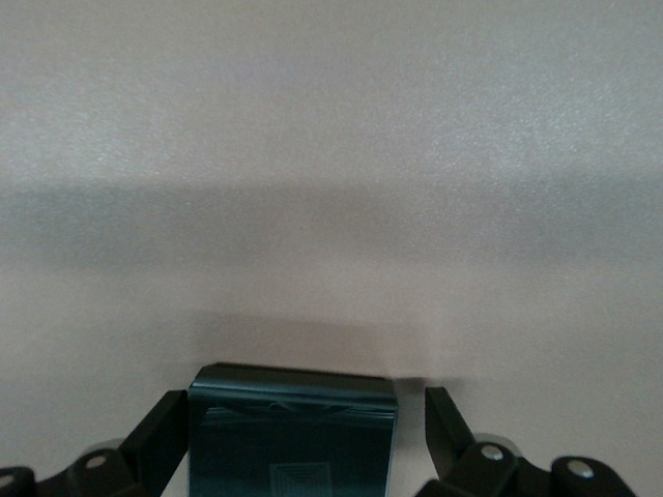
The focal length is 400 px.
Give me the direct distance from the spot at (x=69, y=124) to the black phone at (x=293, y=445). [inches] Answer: 5.3
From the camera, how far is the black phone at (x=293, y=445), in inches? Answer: 5.3
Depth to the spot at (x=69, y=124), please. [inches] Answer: 5.3
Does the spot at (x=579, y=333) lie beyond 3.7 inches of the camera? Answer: Yes
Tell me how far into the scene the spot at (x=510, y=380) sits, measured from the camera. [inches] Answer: 5.8
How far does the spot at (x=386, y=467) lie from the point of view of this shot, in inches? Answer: 5.3
